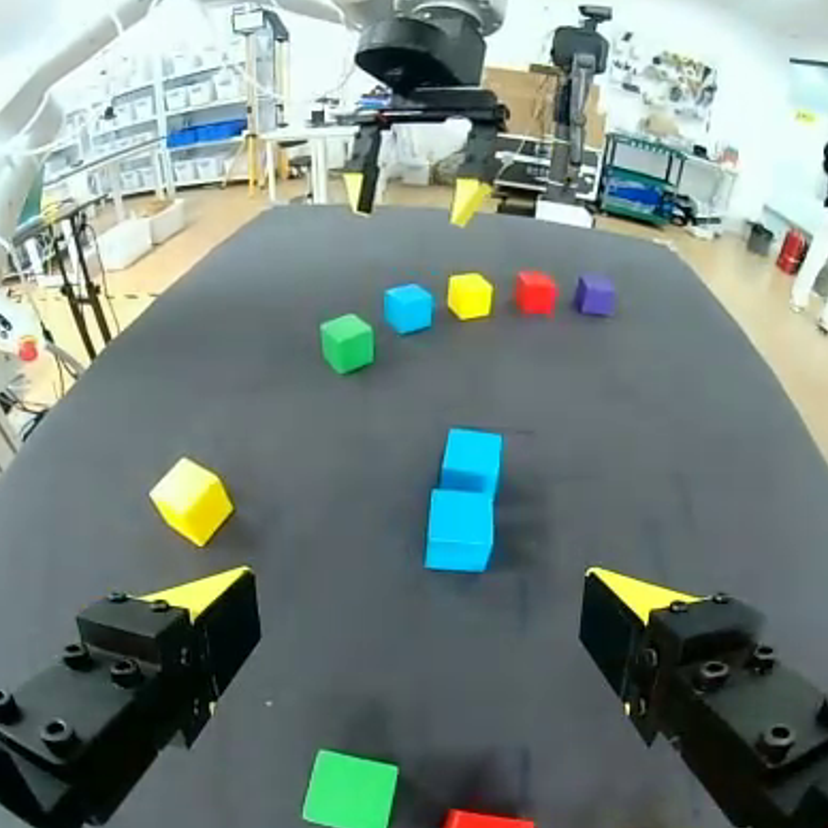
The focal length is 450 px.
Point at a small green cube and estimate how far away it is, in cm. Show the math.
Pixel: (348, 338)
Endpoints: (339, 319), (358, 367)
Size in pixels = sqrt((358 - 339)^2 + (367 - 319)^2) = 52 px
Physical size ≈ 3.9 cm
Depth = focal length * physical size / size in pixels = 450 * 3.9 / 52 = 33.8 cm
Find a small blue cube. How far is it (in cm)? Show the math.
Pixel: (457, 517)
Endpoints: (430, 529), (491, 534)
Size in pixels = sqrt((491 - 430)^2 + (534 - 529)^2) = 61 px
Physical size ≈ 2.9 cm
Depth = focal length * physical size / size in pixels = 450 * 2.9 / 61 = 21.4 cm
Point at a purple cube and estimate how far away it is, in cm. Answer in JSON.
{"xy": [596, 295], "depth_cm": 42.0}
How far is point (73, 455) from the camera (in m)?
0.25
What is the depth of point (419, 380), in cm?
33.4
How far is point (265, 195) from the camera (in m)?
3.40
